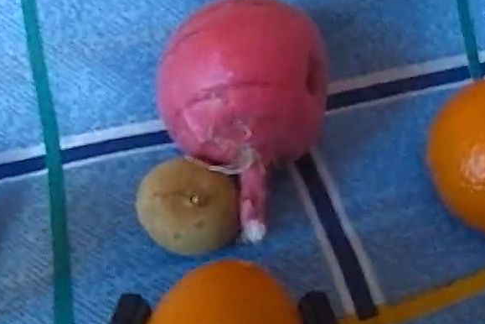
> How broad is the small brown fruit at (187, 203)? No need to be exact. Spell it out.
three centimetres
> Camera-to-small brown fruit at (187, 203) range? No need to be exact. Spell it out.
thirteen centimetres
